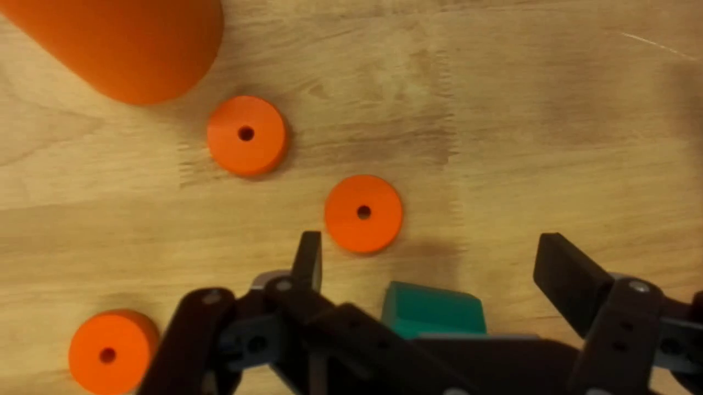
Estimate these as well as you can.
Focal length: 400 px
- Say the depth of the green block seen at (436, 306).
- Estimated at 17.4 cm.
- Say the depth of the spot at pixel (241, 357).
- Estimated at 11.2 cm.
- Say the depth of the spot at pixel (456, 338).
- Estimated at 9.7 cm.
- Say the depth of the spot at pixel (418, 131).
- Estimated at 20.1 cm.
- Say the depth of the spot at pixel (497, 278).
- Estimated at 20.0 cm.
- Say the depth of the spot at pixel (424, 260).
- Estimated at 19.9 cm.
